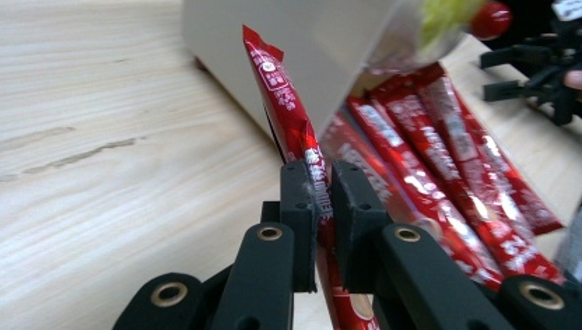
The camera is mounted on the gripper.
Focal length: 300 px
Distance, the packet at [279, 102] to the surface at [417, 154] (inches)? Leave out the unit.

5

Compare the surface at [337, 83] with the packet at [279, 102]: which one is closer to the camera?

packet at [279, 102]

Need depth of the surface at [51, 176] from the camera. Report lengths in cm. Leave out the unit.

18

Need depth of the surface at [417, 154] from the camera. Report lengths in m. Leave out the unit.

0.20

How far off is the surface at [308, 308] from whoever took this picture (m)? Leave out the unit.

0.18

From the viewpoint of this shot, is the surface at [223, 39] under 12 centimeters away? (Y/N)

N

